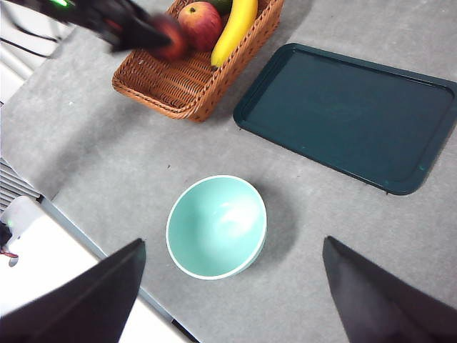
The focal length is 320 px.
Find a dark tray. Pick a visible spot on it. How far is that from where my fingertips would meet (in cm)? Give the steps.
Where the fingertips would meet: at (236, 247), depth ≈ 12.3 cm
Dark tray: at (350, 113), depth ≈ 41.7 cm
Forward = object depth - fingertip depth = 41.7 - 12.3 = 29.4 cm
Right of the fingertips ≈ 15.0 cm
Down from the fingertips ≈ -10.3 cm
Distance = √(forward² + right² + down²) = √(29.4² + 15.0² + (-10.3)²) = 34.6 cm
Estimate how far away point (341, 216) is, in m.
0.369
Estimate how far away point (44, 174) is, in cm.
56.3
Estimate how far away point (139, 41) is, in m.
0.452
